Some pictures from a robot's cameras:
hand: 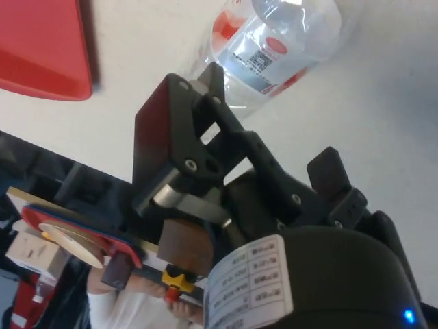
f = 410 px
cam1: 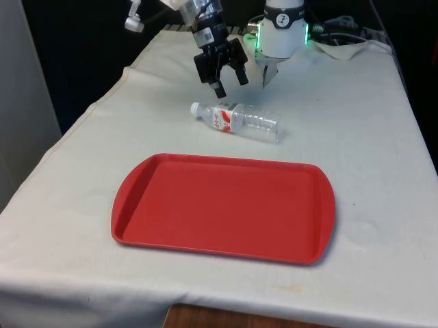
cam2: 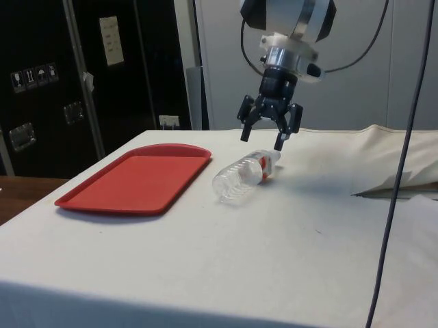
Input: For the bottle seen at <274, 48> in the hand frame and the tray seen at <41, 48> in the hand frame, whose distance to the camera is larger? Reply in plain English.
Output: The tray.
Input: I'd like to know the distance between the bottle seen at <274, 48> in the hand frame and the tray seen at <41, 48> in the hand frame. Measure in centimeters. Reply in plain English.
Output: approx 28 cm
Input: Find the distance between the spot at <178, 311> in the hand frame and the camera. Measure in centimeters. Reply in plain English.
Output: 160 cm, roughly.
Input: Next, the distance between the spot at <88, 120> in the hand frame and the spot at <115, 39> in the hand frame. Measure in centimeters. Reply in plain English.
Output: That's roughly 18 cm.
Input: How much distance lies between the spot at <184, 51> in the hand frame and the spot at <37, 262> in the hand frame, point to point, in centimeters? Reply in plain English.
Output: They're about 121 cm apart.
